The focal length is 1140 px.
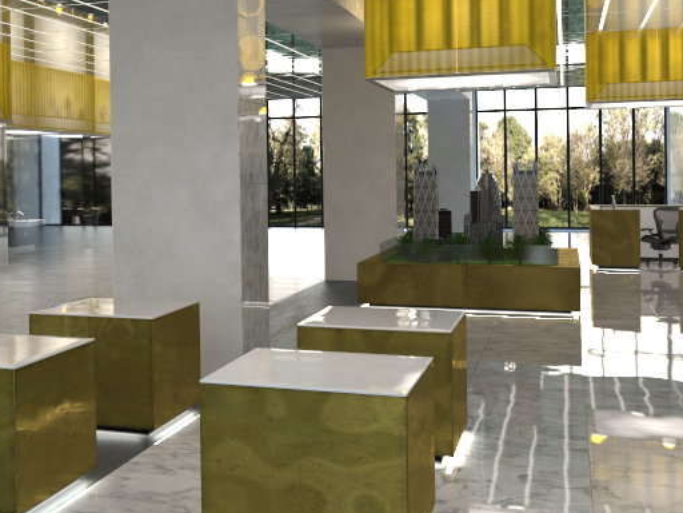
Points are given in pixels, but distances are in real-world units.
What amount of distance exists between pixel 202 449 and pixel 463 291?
14.3m

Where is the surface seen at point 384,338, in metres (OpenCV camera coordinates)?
(0.33, 0.70, 10.35)

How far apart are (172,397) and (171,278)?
9.18ft

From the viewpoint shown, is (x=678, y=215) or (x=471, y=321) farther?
(x=678, y=215)

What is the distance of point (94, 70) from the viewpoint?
35.8 metres

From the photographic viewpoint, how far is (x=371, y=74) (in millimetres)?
21185

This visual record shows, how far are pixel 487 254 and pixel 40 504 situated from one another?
46.7 feet

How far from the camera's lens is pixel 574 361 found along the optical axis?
16404 millimetres

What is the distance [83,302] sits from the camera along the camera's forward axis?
11822 millimetres

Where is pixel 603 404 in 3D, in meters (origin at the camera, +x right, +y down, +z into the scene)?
(2.62, 1.54, 13.51)

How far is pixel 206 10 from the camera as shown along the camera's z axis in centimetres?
1353

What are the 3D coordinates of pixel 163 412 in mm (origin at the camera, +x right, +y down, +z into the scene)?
(-1682, 1504, 11021)

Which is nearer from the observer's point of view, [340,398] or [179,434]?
[340,398]

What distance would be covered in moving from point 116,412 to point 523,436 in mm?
3804

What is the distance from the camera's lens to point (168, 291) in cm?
1387

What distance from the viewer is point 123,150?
545 inches

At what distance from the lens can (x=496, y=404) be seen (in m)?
13.3

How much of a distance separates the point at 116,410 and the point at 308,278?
1710 cm

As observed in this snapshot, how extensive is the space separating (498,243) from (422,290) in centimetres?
168

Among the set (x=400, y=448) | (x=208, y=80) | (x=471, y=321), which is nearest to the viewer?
(x=400, y=448)

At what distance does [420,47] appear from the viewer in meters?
21.0

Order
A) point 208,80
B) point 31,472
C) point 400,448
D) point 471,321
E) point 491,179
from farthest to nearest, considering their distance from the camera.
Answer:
point 491,179 > point 471,321 > point 208,80 > point 31,472 > point 400,448

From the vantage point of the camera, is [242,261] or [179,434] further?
[242,261]
